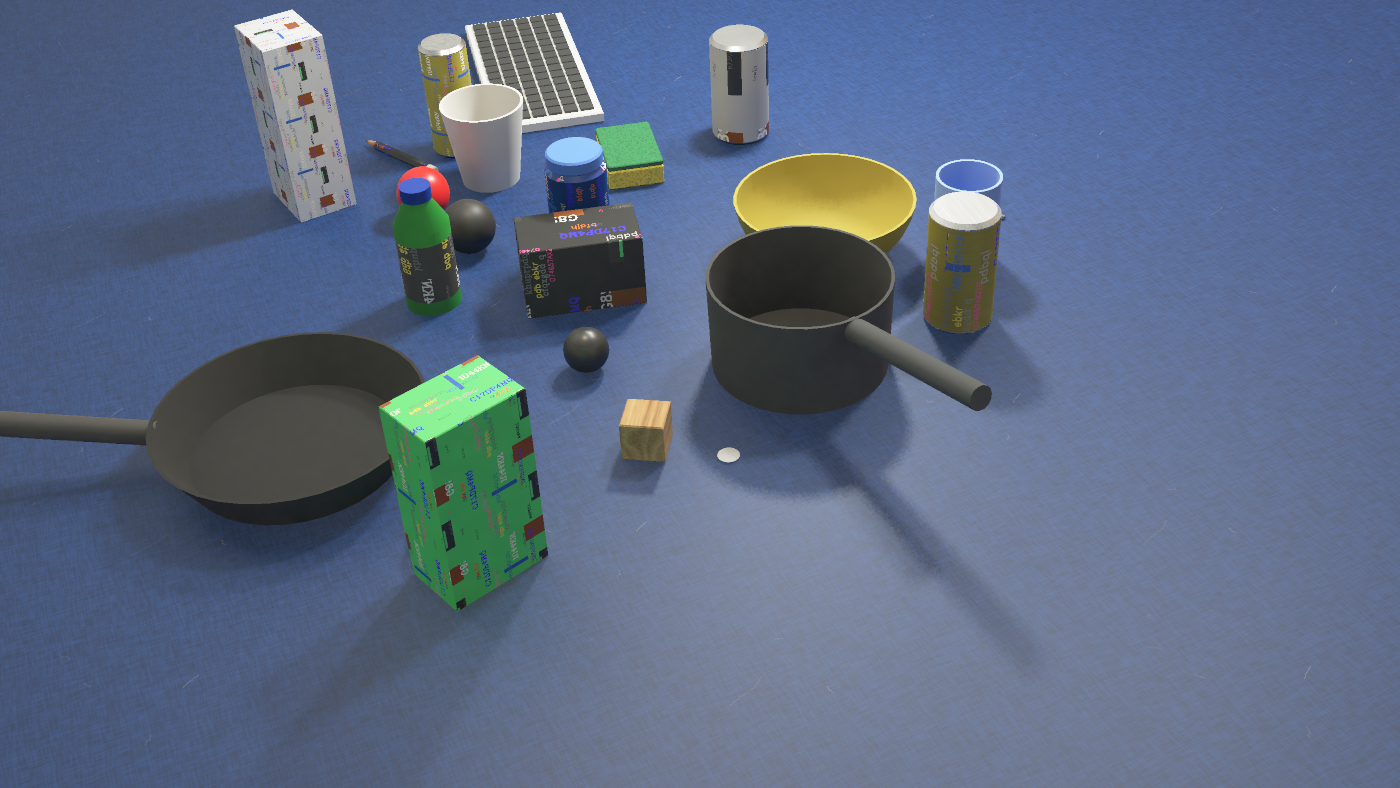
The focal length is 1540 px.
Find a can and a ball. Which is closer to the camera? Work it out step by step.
Can: at (961, 262), depth ≈ 141.4 cm
Ball: at (471, 225), depth ≈ 157.8 cm
Comparison: 141.4 < 157.8
Answer: can
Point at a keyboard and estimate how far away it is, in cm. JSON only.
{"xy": [536, 69], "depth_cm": 191.9}
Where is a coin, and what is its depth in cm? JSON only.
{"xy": [728, 455], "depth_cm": 133.6}
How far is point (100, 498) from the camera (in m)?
1.327
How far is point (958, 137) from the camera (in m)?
1.773
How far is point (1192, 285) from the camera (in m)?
1.517
